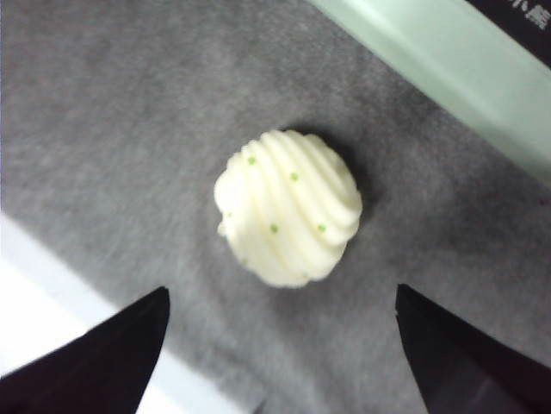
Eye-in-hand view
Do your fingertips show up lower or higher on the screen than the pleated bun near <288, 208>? Lower
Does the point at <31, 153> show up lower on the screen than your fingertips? No
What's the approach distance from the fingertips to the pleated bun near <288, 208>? 1.9 cm
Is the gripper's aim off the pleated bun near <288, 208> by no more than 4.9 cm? Yes
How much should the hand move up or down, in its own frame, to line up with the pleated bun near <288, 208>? 2.4 cm up
